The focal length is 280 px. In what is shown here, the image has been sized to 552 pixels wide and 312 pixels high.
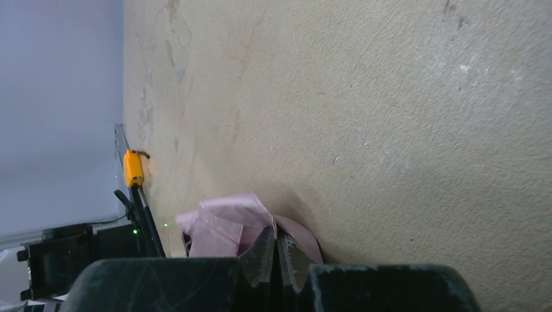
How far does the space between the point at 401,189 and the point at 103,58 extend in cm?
61.2

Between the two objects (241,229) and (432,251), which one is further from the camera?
(241,229)

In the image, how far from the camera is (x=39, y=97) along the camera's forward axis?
0.516 meters

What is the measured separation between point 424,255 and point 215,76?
0.177 meters

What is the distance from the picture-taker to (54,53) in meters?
0.489

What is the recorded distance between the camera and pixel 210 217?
0.154 meters

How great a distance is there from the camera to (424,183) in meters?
0.090

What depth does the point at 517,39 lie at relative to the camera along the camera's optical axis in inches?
2.68

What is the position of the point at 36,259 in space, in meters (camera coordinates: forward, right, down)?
(0.347, -0.304, 0.124)

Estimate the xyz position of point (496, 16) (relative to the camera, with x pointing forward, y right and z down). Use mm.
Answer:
(71, 55, -36)

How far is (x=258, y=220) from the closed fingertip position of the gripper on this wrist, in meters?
0.011

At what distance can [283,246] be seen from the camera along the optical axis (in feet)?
0.349

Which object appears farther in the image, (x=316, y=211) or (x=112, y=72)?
(x=112, y=72)

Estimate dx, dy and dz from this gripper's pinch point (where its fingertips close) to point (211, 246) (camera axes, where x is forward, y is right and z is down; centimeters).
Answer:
(0.0, -3.4, 0.9)

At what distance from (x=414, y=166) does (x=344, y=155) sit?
0.030 meters

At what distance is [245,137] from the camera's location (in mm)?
180

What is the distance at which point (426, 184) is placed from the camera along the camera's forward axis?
89mm

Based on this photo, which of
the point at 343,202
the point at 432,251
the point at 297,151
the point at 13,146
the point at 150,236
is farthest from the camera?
the point at 13,146

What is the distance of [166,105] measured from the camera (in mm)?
318

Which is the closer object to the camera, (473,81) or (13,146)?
(473,81)

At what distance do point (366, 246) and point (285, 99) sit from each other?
3.10 inches

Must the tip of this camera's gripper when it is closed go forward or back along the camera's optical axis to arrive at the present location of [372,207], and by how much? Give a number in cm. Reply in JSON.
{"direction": "back", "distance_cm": 4.0}

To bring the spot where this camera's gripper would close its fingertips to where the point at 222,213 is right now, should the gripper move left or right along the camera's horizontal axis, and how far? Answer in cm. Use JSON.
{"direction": "left", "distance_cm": 3.0}

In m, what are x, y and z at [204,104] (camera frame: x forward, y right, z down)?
(0.228, -0.062, -0.045)

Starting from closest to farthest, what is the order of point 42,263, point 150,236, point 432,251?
point 432,251 < point 42,263 < point 150,236

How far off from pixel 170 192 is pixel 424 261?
30.0 centimetres

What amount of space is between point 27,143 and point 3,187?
0.377 ft
